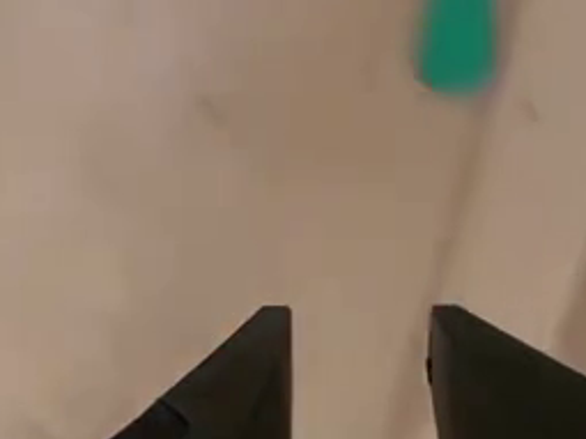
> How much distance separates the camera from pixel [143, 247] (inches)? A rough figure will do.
approximately 9 in
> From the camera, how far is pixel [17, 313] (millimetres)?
approximately 238 mm
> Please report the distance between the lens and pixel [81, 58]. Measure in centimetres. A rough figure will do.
approximately 22 cm
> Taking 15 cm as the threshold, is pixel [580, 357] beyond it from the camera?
yes
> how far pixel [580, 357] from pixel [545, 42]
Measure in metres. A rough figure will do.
approximately 0.10 m
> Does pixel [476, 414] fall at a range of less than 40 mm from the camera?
no
